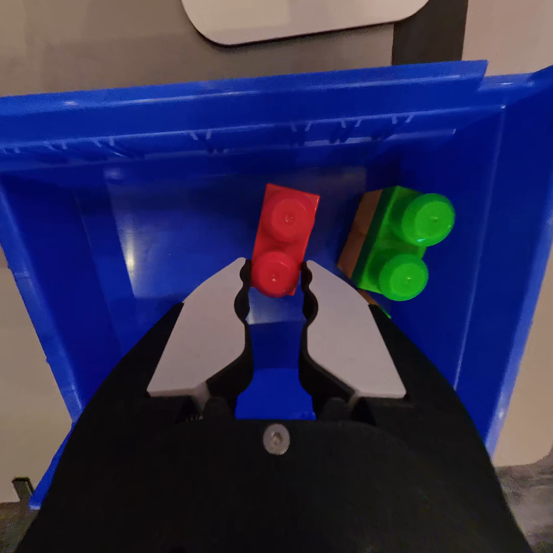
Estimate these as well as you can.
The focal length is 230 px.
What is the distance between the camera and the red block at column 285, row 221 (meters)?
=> 0.121 meters
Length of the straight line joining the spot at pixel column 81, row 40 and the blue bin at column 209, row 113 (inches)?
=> 6.3 inches
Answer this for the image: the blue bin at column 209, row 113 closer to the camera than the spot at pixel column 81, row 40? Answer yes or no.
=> yes
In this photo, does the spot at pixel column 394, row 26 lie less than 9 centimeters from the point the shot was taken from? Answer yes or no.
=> no
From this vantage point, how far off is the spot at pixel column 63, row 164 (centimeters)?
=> 13.6 centimeters
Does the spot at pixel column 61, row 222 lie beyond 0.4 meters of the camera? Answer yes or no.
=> no
